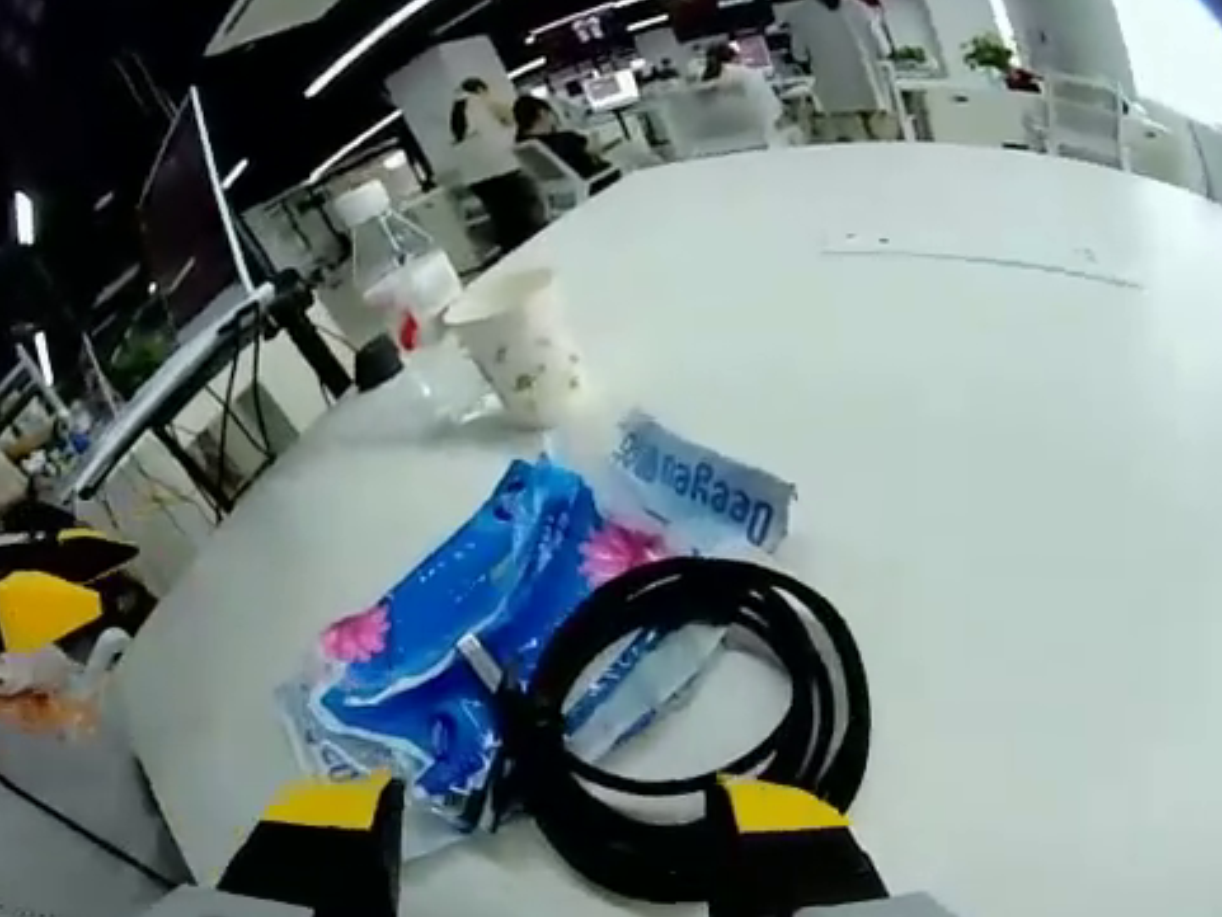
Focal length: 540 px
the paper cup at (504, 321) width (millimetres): 53
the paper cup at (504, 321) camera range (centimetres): 26.0
